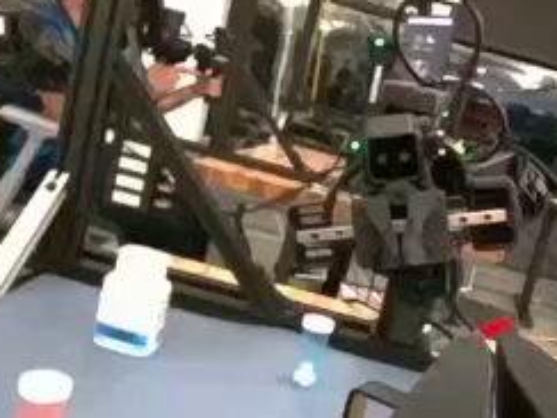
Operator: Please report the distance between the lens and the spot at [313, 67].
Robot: Along the camera's viewing axis, the spot at [313, 67] is 57.5 inches out.
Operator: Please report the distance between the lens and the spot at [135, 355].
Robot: Along the camera's viewing axis, the spot at [135, 355] is 21.2 inches out.
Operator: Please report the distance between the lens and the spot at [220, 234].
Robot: Along the camera's viewing axis, the spot at [220, 234] is 22.1 inches out.
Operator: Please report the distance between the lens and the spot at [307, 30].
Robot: Along the camera's viewing axis, the spot at [307, 30] is 57.1 inches out.
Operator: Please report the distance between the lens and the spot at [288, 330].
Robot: Along the camera's viewing axis, the spot at [288, 330] is 23.3 inches out.
